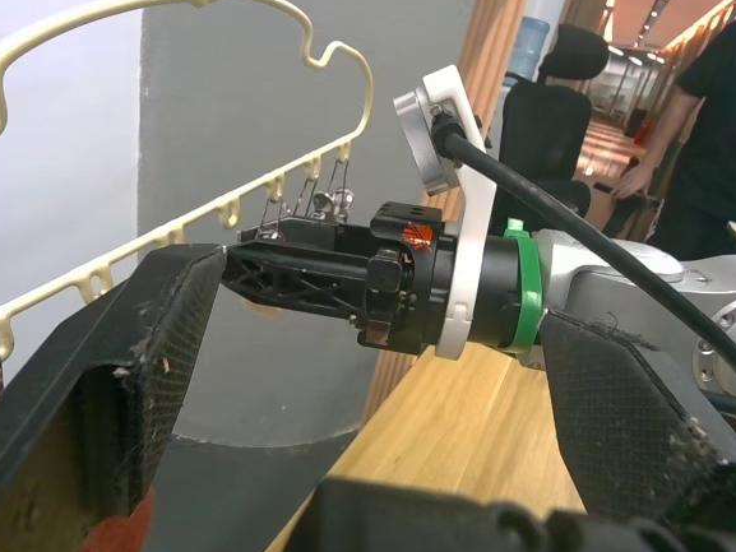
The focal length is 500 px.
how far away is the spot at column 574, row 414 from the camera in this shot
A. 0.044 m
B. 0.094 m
B. 0.094 m
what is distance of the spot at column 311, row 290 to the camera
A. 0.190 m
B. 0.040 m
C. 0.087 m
A. 0.190 m
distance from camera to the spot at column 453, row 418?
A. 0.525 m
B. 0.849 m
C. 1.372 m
A. 0.525 m
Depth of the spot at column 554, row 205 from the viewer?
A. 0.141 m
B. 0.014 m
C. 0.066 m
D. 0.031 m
A. 0.141 m
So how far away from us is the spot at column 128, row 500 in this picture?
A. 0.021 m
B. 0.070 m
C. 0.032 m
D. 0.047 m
B. 0.070 m
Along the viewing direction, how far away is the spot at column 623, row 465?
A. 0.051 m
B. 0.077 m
B. 0.077 m
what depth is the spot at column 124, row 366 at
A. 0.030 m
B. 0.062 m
B. 0.062 m
